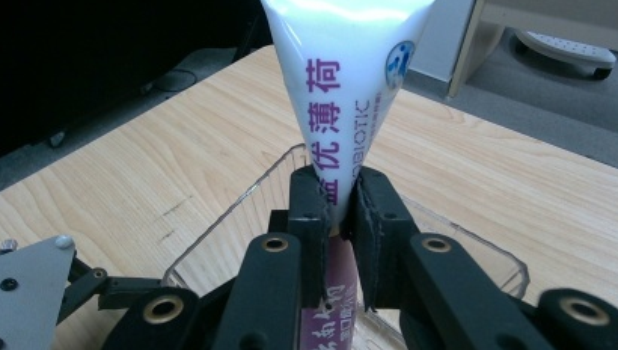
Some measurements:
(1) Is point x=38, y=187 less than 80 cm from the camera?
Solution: yes
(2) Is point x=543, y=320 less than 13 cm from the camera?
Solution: yes
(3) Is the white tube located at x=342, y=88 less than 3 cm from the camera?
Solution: no
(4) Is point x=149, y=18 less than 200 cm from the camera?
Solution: yes
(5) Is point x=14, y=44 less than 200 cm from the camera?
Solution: yes
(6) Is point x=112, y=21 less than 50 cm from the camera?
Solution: no
